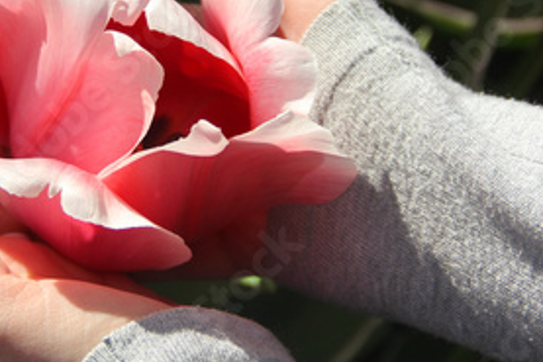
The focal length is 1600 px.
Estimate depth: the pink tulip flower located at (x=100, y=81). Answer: approximately 58.2 centimetres
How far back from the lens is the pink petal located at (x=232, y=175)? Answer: approximately 60.6 centimetres
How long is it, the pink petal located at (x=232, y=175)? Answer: approximately 8.9 centimetres
